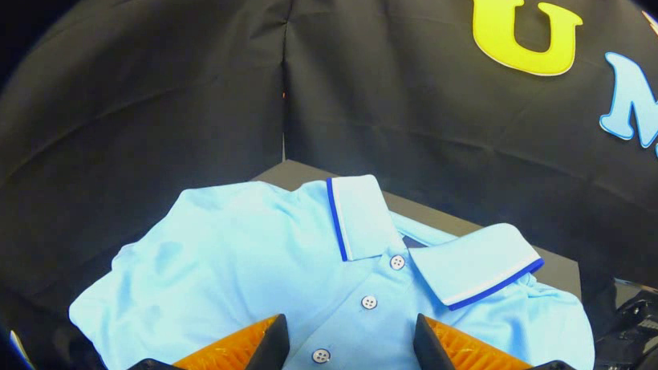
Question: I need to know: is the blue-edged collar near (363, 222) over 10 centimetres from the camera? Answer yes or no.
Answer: yes

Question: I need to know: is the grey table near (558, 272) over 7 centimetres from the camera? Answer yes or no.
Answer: yes

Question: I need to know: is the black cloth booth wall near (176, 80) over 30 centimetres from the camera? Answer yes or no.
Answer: yes

